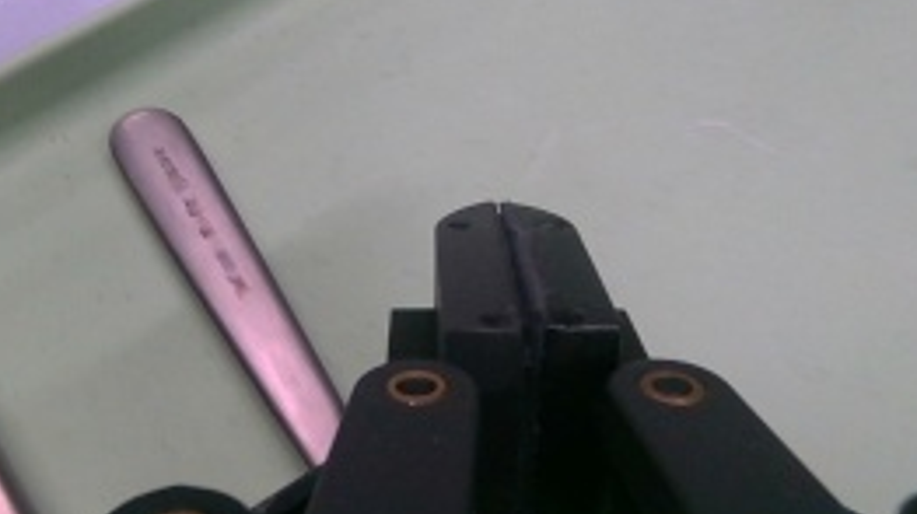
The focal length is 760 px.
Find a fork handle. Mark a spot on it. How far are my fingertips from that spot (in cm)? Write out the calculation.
Where the fingertips would meet: at (487, 272), depth: about 11.2 cm
Fork handle: at (215, 250), depth: about 12.4 cm
Ahead = object depth - fingertip depth = 12.4 - 11.2 = 1.2 cm
Right of the fingertips: about -4.3 cm
Down from the fingertips: about -0.3 cm
Total distance = sqrt(ahead^2 + right^2 + down^2) = sqrt(1.2^2 + (-4.3)^2 + (-0.3)^2) = 4.5 cm
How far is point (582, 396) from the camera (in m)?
0.08
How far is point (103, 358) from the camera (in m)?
0.11
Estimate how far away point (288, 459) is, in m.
0.11
